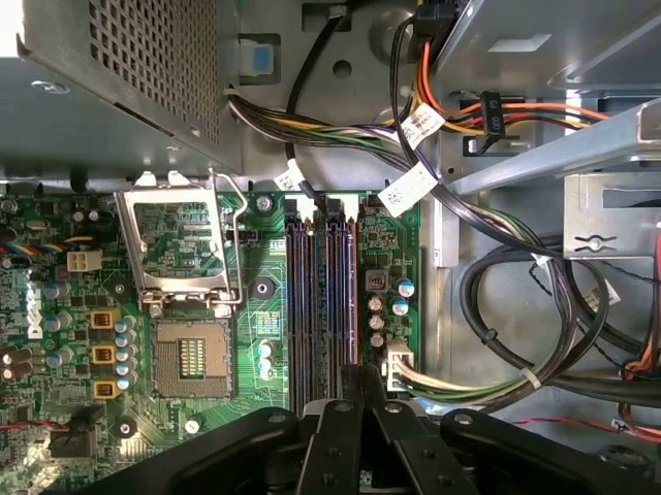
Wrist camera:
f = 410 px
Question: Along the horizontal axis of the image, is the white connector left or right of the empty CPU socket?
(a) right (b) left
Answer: a

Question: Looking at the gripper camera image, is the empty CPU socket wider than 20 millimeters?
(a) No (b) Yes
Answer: b

